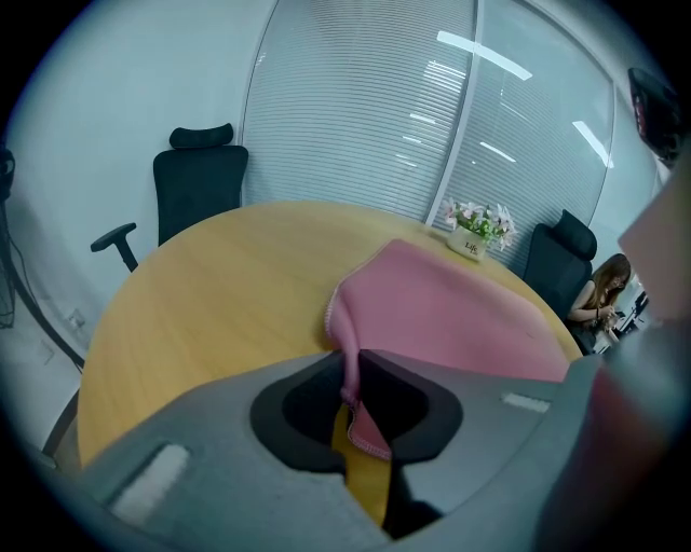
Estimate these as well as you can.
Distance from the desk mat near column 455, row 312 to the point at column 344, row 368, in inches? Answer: 7.3 inches
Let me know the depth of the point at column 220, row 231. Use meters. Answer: 0.270 meters
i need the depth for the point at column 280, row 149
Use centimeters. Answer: 73.0 centimeters
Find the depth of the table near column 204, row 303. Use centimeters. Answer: 14.2 centimeters
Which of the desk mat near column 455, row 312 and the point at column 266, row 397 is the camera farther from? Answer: the desk mat near column 455, row 312
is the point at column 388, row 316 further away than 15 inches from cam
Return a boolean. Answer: false
